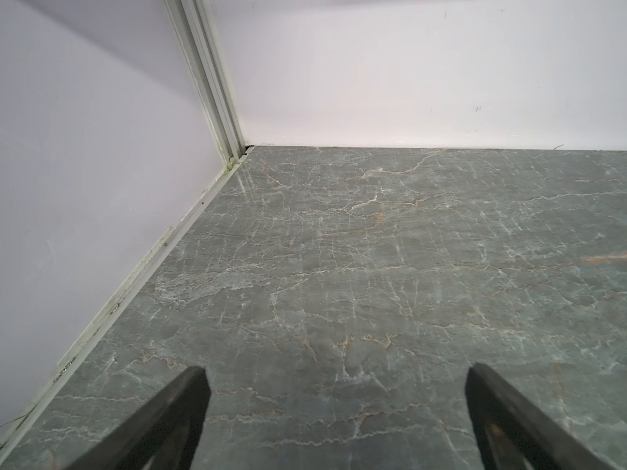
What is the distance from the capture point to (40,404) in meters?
0.206

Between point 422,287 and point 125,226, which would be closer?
point 422,287

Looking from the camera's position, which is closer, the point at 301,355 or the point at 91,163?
the point at 301,355

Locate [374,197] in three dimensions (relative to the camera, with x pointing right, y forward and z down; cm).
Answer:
(7.6, 32.0, -4.3)

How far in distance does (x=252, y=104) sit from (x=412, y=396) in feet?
1.415

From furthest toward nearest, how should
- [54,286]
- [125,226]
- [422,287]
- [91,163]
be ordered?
1. [125,226]
2. [91,163]
3. [54,286]
4. [422,287]

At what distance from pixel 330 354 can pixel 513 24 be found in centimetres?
40.7

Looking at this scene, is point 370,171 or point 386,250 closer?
point 386,250

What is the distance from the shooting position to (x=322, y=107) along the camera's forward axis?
41.3cm

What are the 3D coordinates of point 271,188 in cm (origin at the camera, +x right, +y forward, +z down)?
(-5.5, 36.2, -5.8)

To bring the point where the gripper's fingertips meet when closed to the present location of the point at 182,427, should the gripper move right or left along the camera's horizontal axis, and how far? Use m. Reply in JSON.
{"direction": "left", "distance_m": 0.046}

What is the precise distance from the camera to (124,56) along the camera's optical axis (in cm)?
30.2

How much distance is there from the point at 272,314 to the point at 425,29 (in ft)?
1.207

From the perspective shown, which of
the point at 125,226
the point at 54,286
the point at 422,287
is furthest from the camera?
the point at 125,226

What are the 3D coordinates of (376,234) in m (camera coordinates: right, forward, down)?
(0.068, 0.275, -0.001)

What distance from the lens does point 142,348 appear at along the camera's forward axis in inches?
8.87

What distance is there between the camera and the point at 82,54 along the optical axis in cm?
26.6

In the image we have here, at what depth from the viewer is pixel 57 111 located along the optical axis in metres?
0.251

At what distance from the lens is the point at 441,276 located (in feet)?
0.750

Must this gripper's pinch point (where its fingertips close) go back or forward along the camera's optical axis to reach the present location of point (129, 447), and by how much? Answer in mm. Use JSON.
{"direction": "back", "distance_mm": 29}

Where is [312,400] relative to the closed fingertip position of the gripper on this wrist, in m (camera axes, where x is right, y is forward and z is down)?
(-0.006, 0.084, 0.054)

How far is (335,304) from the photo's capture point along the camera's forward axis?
0.226 m

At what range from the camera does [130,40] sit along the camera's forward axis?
1.008 ft

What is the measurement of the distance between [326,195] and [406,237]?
11.6 cm

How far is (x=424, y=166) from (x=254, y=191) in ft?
0.763

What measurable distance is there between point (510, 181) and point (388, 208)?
15.7cm

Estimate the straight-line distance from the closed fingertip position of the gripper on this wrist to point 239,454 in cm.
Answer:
11.4
